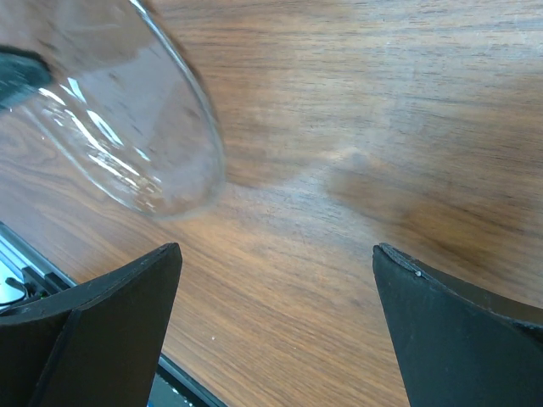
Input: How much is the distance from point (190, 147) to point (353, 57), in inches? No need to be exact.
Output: 5 inches
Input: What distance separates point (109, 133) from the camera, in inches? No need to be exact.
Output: 12 inches
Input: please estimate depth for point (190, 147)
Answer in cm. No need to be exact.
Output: 24 centimeters
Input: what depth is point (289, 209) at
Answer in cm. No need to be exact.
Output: 20 centimeters
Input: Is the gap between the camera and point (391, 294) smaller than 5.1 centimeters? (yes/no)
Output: no
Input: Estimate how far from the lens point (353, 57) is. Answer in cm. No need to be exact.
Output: 16 centimeters
